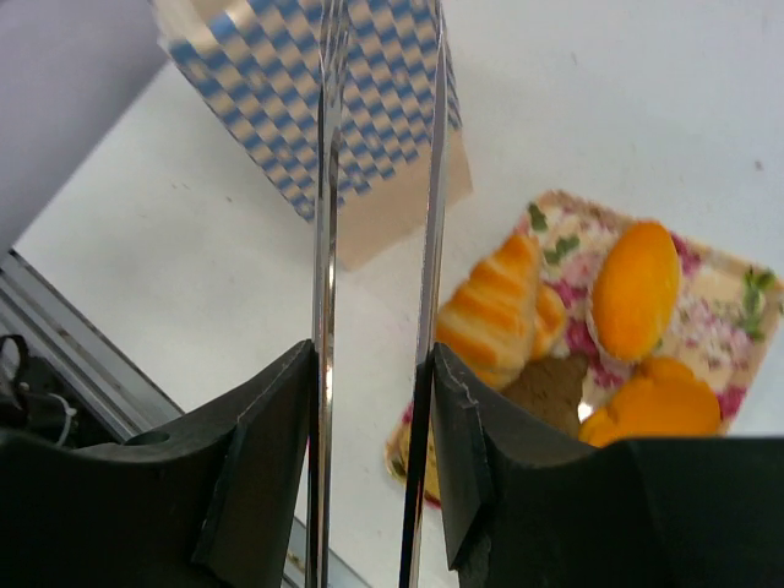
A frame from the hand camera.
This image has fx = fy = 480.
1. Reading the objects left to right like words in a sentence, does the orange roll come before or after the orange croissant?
after
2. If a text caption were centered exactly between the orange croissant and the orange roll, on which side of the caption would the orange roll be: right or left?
right
